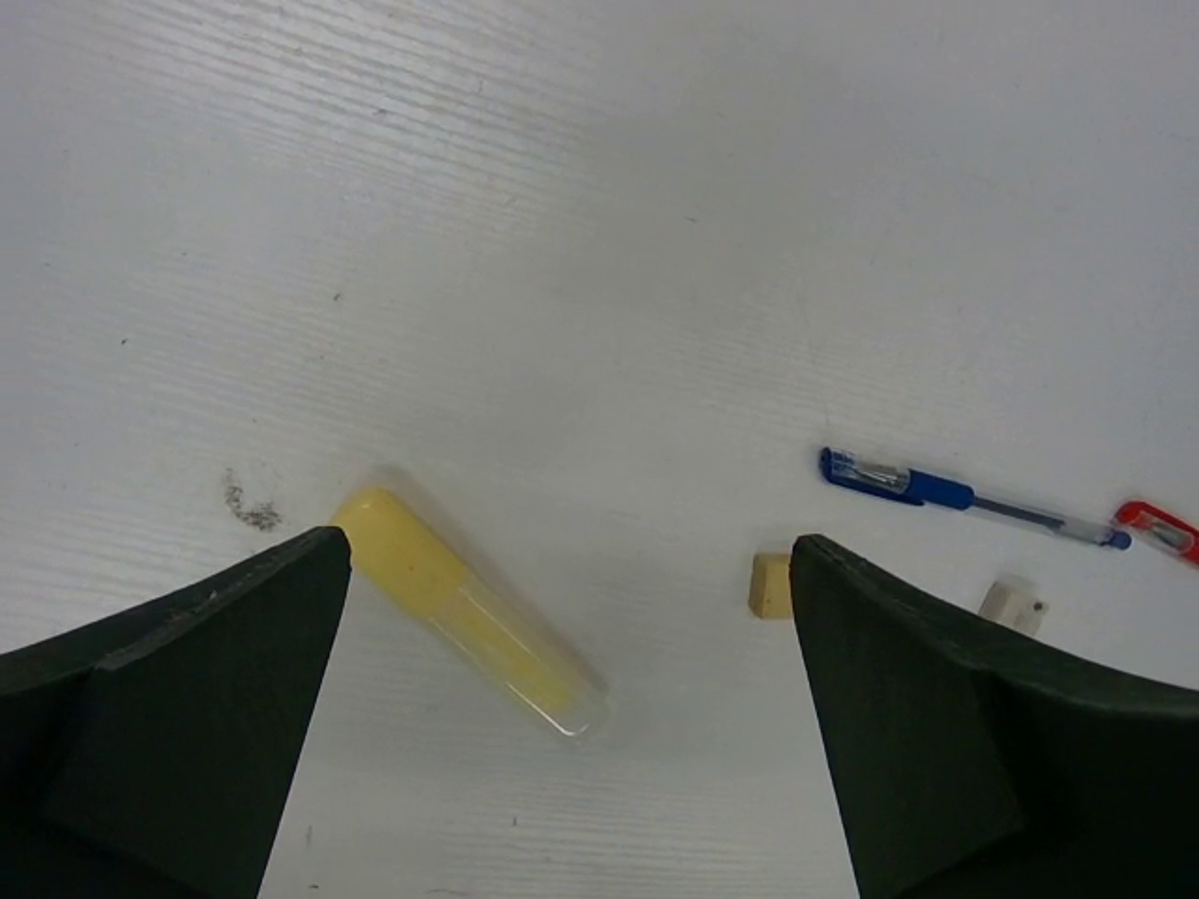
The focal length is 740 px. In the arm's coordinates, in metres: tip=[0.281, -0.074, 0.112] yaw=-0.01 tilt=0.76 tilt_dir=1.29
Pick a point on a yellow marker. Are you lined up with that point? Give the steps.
Yellow marker: pixel (469, 609)
Going straight down, the gripper lands at: (501, 467)
Error right in the image ≈ -0.013 m
Error up in the image ≈ -0.045 m
Image right, in the arm's axes = (cos(yaw), sin(yaw)) = (cos(-0.01), sin(-0.01)) = (1.000, -0.010)
Image up, in the arm's axes = (-sin(yaw), cos(yaw)) = (0.010, 1.000)
Move = error right × image right + error up × image up = -0.013 × (1.000, -0.010) + (-0.045) × (0.010, 1.000) = (-0.013, -0.045) m
New position = tip + move = (0.281, -0.074) + (-0.013, -0.045) = (0.268, -0.119) m
Length of the move = √((-0.013)² + (-0.045)²) = 0.047 m
Lined up (within 0.02 m)? 0.047 ≥ 0.02, so no
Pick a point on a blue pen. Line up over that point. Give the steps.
Blue pen: pixel (965, 497)
Going straight down, the gripper lands at: (501, 467)
Error right in the image ≈ 0.174 m
Error up in the image ≈ -0.015 m
Image right, in the arm's axes = (cos(yaw), sin(yaw)) = (cos(-0.01), sin(-0.01)) = (1.000, -0.010)
Image up, in the arm's axes = (-sin(yaw), cos(yaw)) = (0.010, 1.000)
Move = error right × image right + error up × image up = 0.174 × (1.000, -0.010) + (-0.015) × (0.010, 1.000) = (0.174, -0.017) m
New position = tip + move = (0.281, -0.074) + (0.174, -0.017) = (0.455, -0.091) m
Length of the move = √(0.174² + (-0.017)²) = 0.175 m
Lined up already (within 0.02 m)? 0.175 ≥ 0.02, so no
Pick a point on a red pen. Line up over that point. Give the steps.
Red pen: pixel (1158, 532)
Going straight down, the gripper lands at: (501, 467)
Error right in the image ≈ 0.272 m
Error up in the image ≈ -0.035 m
Image right, in the arm's axes = (cos(yaw), sin(yaw)) = (cos(-0.01), sin(-0.01)) = (1.000, -0.010)
Image up, in the arm's axes = (-sin(yaw), cos(yaw)) = (0.010, 1.000)
Move = error right × image right + error up × image up = 0.272 × (1.000, -0.010) + (-0.035) × (0.010, 1.000) = (0.272, -0.038) m
New position = tip + move = (0.281, -0.074) + (0.272, -0.038) = (0.553, -0.112) m
Length of the move = √(0.272² + (-0.038)²) = 0.275 m
Lined up already (within 0.02 m)? 0.275 ≥ 0.02, so no
